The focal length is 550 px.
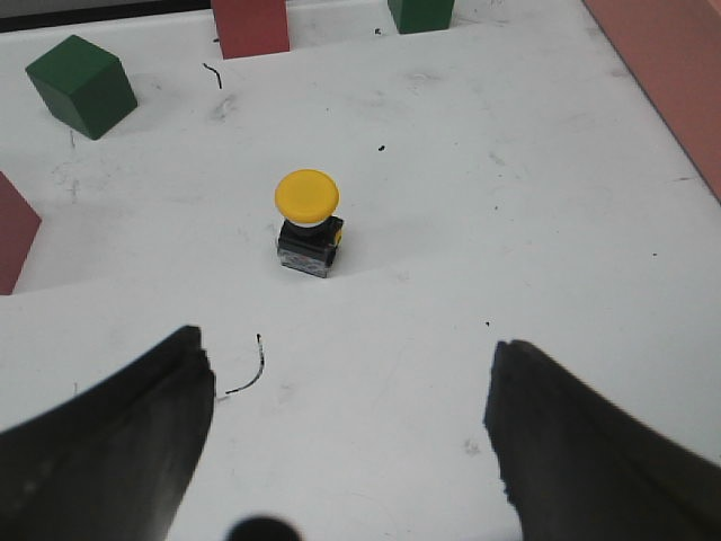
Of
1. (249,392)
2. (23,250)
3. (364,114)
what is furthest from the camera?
(364,114)

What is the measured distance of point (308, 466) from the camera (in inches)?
12.64

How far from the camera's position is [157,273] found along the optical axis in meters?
0.38

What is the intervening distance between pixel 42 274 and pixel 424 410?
0.884ft

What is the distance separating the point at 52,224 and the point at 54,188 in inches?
1.27

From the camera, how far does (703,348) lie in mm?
367

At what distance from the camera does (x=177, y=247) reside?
0.39 meters

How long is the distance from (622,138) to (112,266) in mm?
407

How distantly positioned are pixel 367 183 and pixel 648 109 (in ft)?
0.83

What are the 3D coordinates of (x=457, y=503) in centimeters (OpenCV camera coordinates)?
(5.5, 14.5, 31.4)

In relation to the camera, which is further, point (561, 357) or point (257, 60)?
point (257, 60)

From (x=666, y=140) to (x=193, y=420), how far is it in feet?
1.53

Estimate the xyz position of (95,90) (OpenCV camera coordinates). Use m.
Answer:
(-0.197, -0.114, 0.412)

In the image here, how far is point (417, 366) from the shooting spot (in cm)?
35.3

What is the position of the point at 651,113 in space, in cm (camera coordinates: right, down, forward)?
(24.6, -11.2, 47.3)

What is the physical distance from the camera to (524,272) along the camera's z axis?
0.39 metres

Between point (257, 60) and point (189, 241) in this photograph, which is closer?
point (189, 241)

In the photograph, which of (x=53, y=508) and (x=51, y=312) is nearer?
(x=53, y=508)

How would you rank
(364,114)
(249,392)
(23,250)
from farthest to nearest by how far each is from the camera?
(364,114), (23,250), (249,392)

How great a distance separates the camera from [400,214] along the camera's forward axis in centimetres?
41.3

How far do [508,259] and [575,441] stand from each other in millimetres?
321

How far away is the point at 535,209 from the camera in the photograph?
42.0cm

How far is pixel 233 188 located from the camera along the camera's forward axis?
0.42 m
